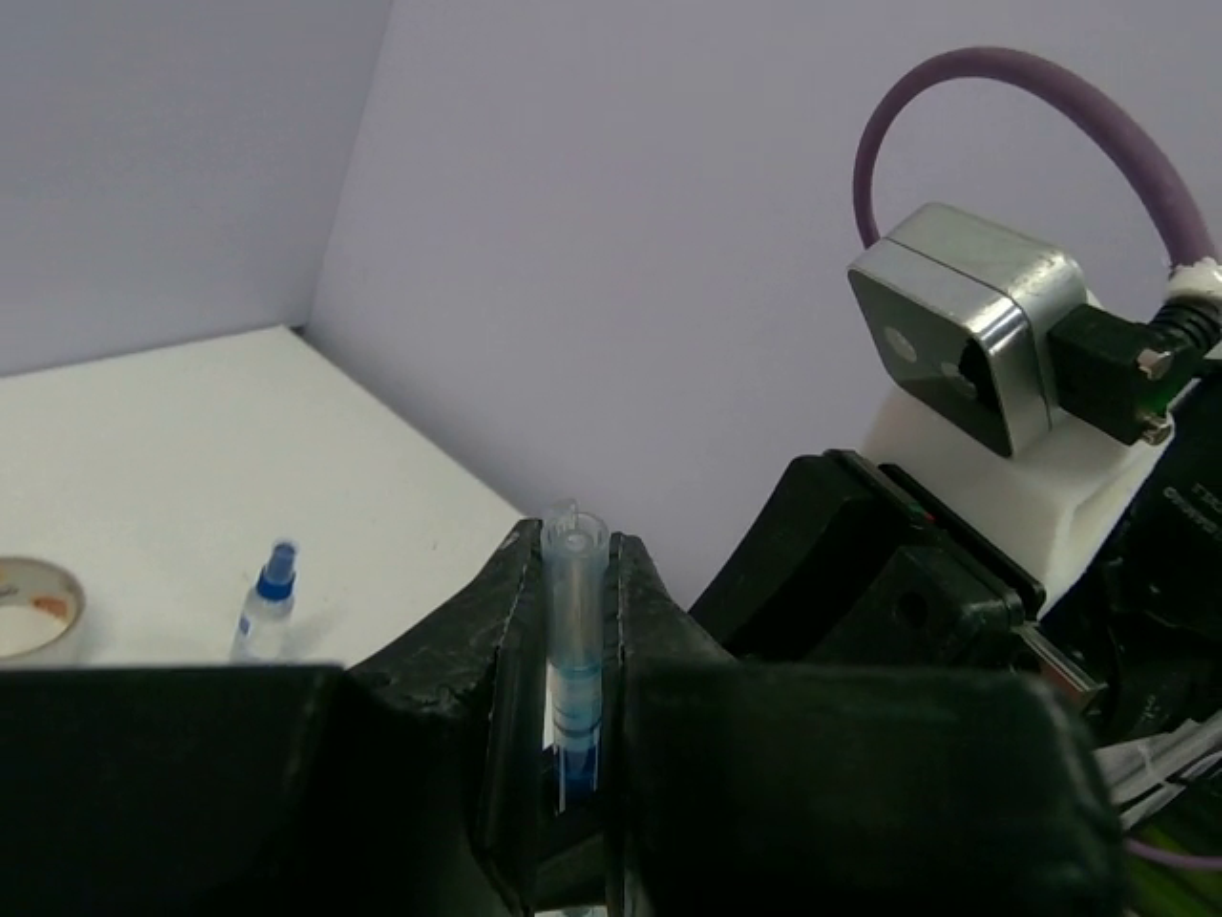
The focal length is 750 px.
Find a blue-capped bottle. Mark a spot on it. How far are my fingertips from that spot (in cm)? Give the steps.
Where the fingertips would meet: pixel (580, 549), depth ~ 14.9 cm
Blue-capped bottle: pixel (260, 640), depth ~ 51.1 cm
Forward = object depth - fingertip depth = 51.1 - 14.9 = 36.2 cm
Right of the fingertips ~ -23.4 cm
Down from the fingertips ~ 10.4 cm
Straight-line distance = sqrt(forward**2 + right**2 + down**2) = sqrt(36.2**2 + (-23.4)**2 + 10.4**2) = 44.3 cm
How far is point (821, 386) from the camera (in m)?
0.689
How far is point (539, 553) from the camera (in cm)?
12.9
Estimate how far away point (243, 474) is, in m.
0.694
